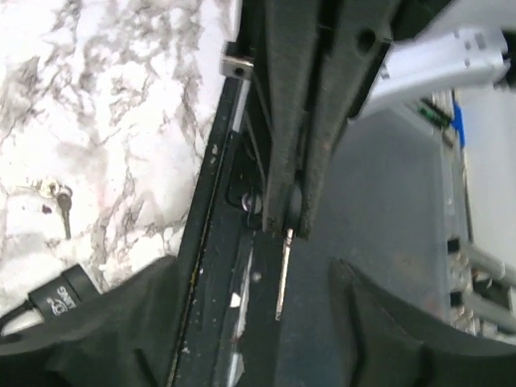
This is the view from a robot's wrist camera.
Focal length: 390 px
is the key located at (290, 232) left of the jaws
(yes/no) No
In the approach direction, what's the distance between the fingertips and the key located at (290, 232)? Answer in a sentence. Only counting the approach direction, the key located at (290, 232) is forward of the fingertip plane by 0.7 inches.
